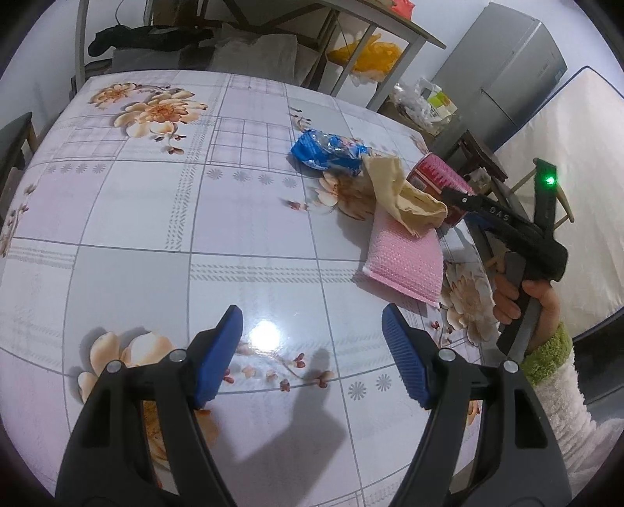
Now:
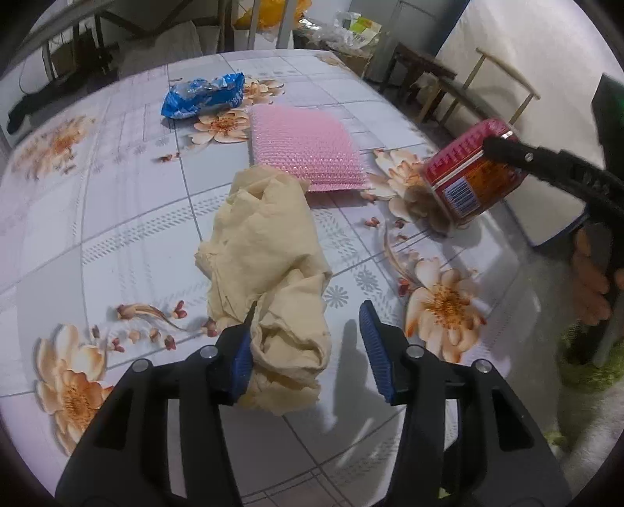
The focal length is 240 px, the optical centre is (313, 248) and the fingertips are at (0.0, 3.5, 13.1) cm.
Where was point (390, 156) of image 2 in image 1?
[455, 270]
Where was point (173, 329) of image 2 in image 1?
[290, 375]
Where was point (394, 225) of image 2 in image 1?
[446, 330]
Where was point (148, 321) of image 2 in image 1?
[267, 363]
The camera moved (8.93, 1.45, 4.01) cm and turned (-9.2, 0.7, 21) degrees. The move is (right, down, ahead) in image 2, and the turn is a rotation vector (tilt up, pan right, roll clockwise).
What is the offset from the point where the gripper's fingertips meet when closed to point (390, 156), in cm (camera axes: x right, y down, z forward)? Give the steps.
Same point in image 1: (455, 270)
Lens distortion: too large to triangulate
Depth ~ 22.8 cm
Right of the camera ~ 8.0 cm
Down from the camera ~ -9.5 cm
From the fingertips = (right, down, depth) - fingertips = (8.0, -9.5, 22.8) - (0.0, 3.5, 13.1) = (8.0, -13.0, 9.7) cm
Is that point where the fingertips would close? no
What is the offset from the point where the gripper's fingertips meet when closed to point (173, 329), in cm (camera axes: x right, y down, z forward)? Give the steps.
Same point in image 1: (290, 375)
Lens distortion: too large to triangulate
Depth ~ 11.4 cm
Right of the camera ~ -7.9 cm
Down from the camera ~ 4.6 cm
From the fingertips = (right, down, depth) - fingertips = (-7.9, 4.6, 11.4) - (0.0, 3.5, 13.1) = (-7.9, 1.1, -1.7) cm
Is that point where the fingertips would close? no
